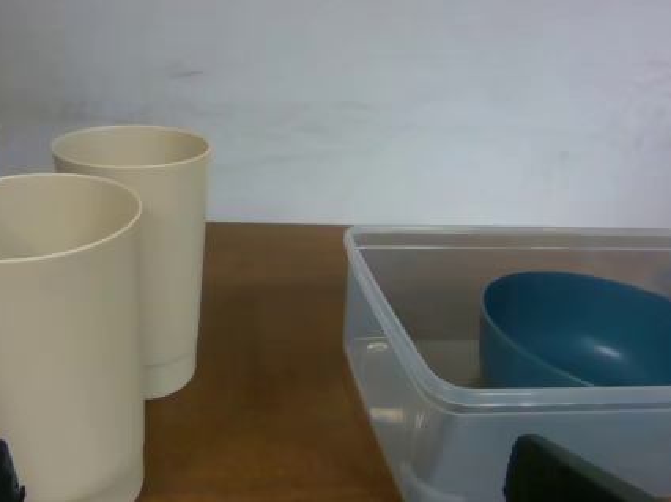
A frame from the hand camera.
Relative to my fingers, the blue bowl near (575, 329) is on my right.
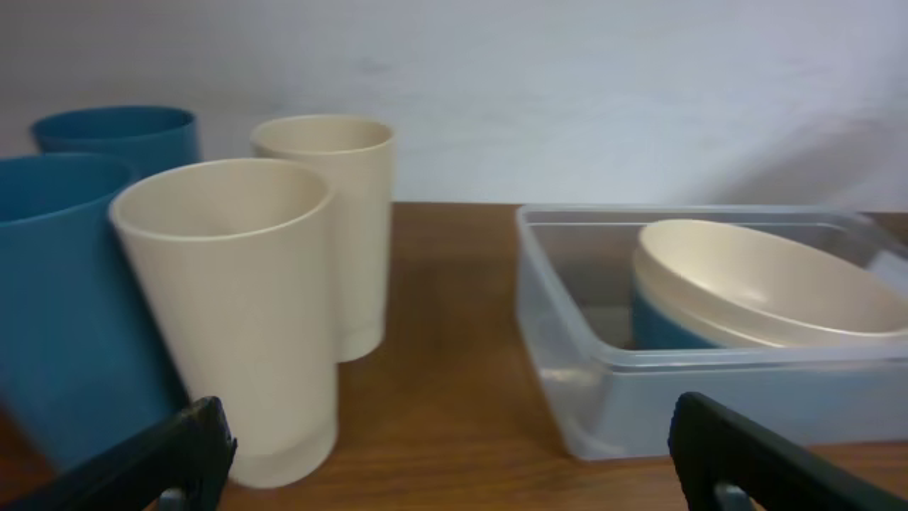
Relative to my fingers, the container near (820, 392) is on my right.
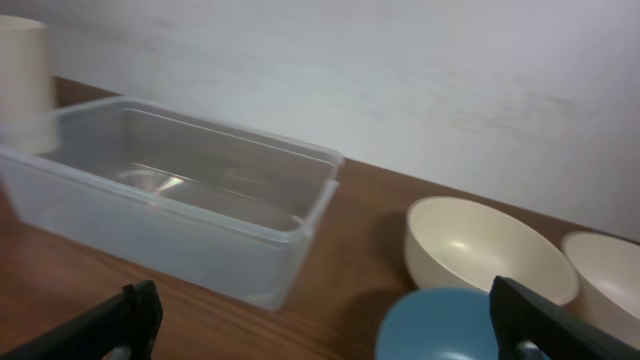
Relative to my fingers, the blue bowl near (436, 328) is on my right.
